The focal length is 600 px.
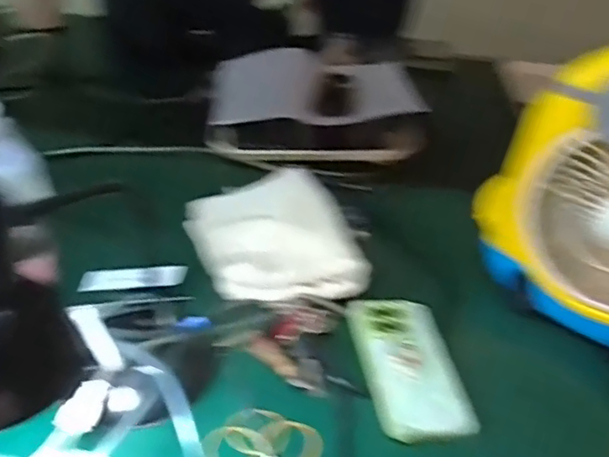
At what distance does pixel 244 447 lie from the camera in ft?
1.610

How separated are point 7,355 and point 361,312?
0.355 metres

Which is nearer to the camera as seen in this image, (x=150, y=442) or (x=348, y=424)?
(x=150, y=442)

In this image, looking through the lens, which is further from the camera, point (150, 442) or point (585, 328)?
point (585, 328)

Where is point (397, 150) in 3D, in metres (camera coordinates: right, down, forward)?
(0.139, -0.116, 0.897)

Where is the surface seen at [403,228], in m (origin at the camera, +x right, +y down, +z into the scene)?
(0.144, 0.001, 0.875)

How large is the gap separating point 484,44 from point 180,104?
0.583m

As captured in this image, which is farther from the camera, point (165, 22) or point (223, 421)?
point (165, 22)

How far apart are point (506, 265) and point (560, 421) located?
0.171 m

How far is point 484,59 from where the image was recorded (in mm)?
1145

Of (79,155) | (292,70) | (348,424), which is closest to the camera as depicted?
(348,424)

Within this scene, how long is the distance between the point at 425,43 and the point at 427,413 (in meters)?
0.872

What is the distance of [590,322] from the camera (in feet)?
2.026

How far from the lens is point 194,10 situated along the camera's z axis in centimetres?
159.4

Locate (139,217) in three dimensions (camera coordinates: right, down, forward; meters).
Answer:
(-0.255, -0.016, 0.905)

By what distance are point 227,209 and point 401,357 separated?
0.283 metres

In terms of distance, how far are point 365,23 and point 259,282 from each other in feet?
3.330

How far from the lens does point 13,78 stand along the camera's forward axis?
1.103m

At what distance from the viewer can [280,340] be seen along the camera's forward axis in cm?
58.0

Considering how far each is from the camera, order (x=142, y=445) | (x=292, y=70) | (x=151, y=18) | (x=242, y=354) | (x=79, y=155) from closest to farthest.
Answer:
(x=142, y=445) → (x=242, y=354) → (x=79, y=155) → (x=292, y=70) → (x=151, y=18)

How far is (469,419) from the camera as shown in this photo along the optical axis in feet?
1.716

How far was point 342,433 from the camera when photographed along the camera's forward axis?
1.666 feet

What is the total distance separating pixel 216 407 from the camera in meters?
0.523
